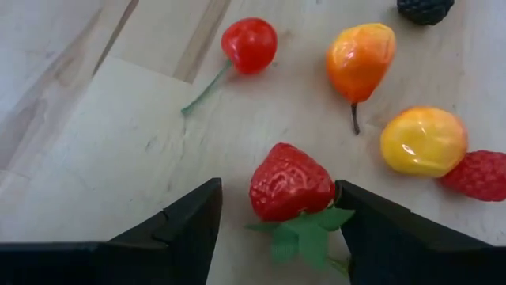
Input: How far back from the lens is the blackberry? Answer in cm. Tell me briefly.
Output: Estimated at 13.4 centimetres.
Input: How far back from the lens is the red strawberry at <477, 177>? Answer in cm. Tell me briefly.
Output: Estimated at 10.9 centimetres.
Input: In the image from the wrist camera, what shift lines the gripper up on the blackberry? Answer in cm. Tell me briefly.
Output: Translate 7.9 centimetres right and 7.6 centimetres up.
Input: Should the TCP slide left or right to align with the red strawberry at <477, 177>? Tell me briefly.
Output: That's right.
